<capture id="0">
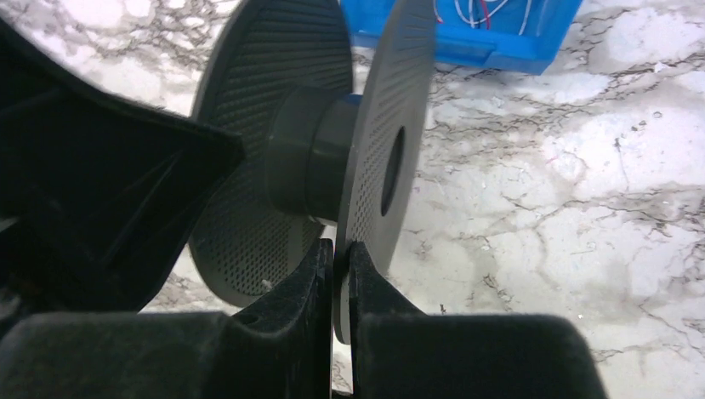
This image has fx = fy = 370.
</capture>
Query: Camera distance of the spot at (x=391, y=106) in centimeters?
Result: About 15.2 cm.
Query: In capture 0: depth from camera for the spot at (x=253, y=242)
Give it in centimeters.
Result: About 19.2 cm.
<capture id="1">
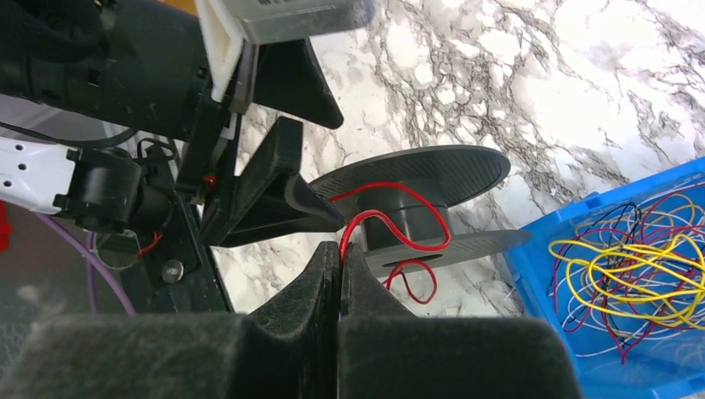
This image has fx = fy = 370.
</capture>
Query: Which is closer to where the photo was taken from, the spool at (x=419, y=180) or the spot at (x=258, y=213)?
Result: The spot at (x=258, y=213).
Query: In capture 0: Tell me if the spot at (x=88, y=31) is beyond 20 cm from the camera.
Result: Yep.
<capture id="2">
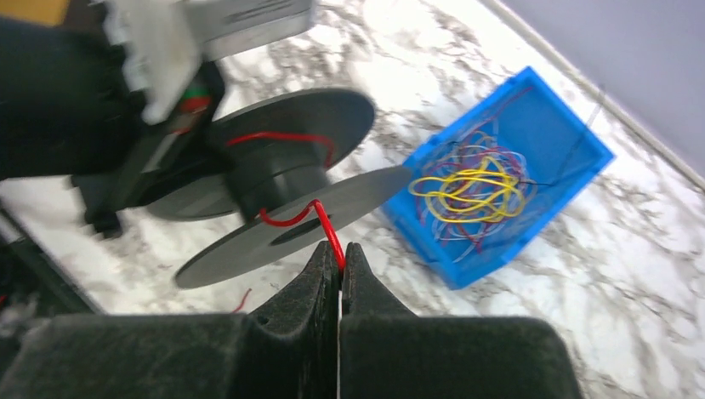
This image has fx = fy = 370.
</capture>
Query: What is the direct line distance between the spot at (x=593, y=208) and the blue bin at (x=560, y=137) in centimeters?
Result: About 15.2 cm.
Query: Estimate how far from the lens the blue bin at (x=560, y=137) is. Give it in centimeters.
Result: About 46.0 cm.
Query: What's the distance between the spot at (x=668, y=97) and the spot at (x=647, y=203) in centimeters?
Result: About 16.2 cm.
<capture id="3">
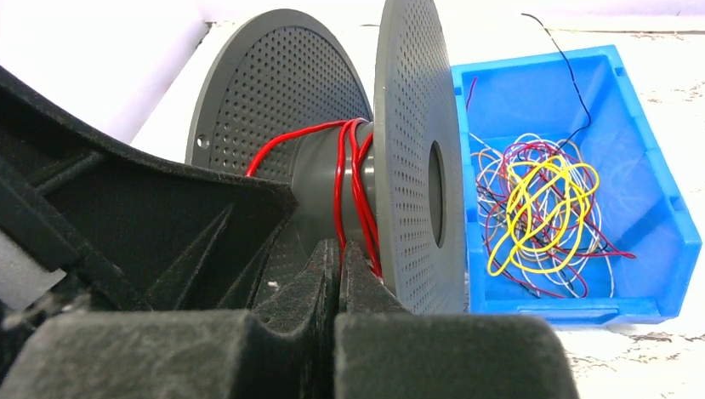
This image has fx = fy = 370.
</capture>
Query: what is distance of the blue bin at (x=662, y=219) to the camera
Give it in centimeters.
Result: About 26.5 cm.
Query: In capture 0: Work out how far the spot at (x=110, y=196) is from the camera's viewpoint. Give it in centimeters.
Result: About 10.1 cm.
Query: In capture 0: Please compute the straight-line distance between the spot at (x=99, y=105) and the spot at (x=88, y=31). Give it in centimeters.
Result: About 40.7 cm.
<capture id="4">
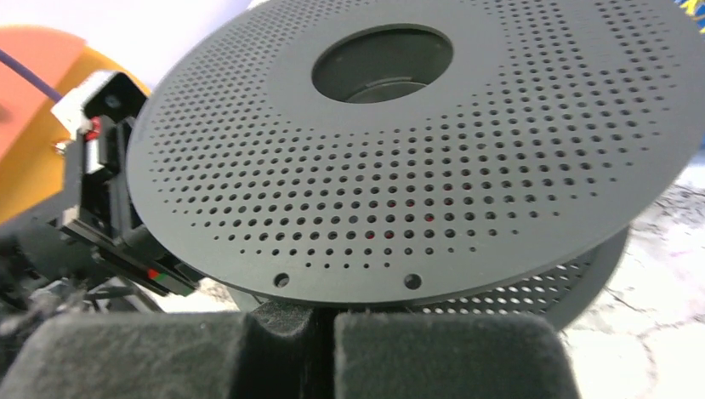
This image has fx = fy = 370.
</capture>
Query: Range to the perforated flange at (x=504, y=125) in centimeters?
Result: About 9.6 cm.
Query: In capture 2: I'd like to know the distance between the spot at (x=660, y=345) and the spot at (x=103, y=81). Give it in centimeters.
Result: About 66.9 cm.
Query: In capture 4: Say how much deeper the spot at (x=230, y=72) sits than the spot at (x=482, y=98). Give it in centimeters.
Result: About 4.2 cm.
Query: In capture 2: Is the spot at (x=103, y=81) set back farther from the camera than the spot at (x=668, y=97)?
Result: Nope.
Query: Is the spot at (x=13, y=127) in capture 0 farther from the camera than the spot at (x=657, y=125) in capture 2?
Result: Nope.
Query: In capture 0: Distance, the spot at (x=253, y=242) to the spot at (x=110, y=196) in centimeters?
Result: About 9.5 cm.
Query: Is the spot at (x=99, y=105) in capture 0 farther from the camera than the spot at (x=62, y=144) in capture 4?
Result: Nope.
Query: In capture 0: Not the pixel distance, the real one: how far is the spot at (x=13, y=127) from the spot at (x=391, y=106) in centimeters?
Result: About 11.8 cm.
